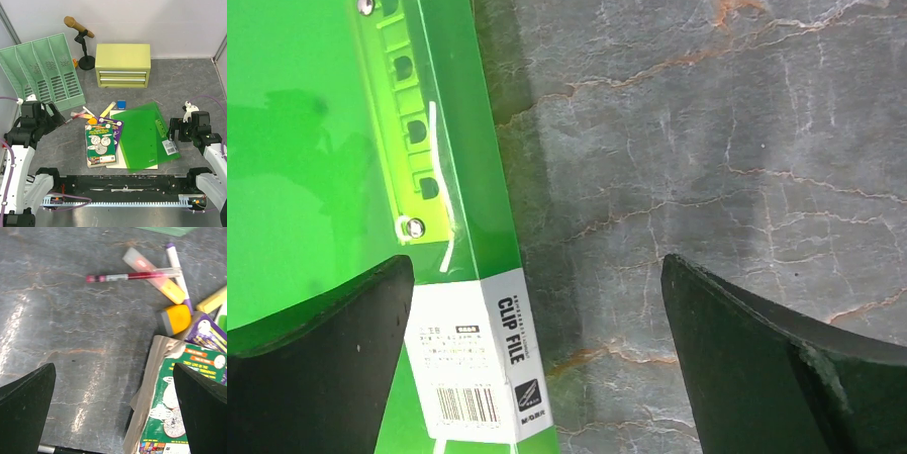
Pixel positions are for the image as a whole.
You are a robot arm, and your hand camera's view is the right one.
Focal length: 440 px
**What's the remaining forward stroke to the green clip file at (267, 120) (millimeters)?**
77 millimeters.

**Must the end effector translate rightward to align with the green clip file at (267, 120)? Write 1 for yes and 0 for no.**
0

